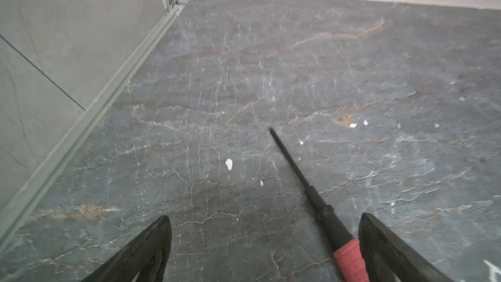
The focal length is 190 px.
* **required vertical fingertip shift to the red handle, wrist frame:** Down: 0.037 metres.
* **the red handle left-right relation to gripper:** Right.
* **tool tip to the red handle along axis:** 0.008 metres.
